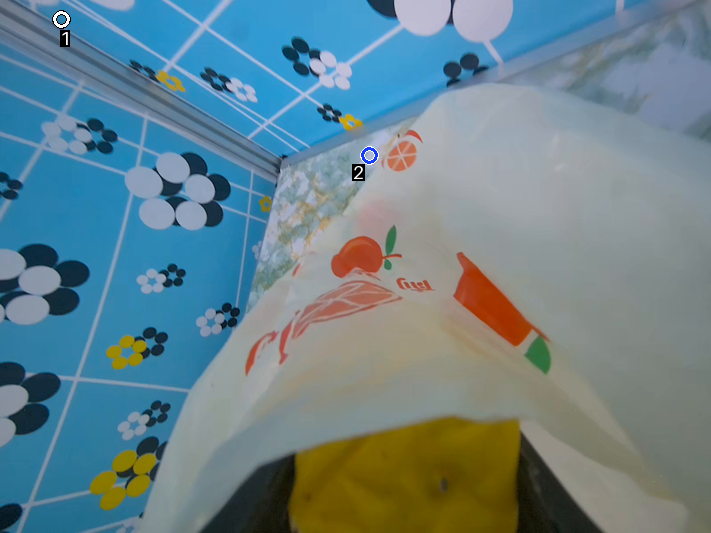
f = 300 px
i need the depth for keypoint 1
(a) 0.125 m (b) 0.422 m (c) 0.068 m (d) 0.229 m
b
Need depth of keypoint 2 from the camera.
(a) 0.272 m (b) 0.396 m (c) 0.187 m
b
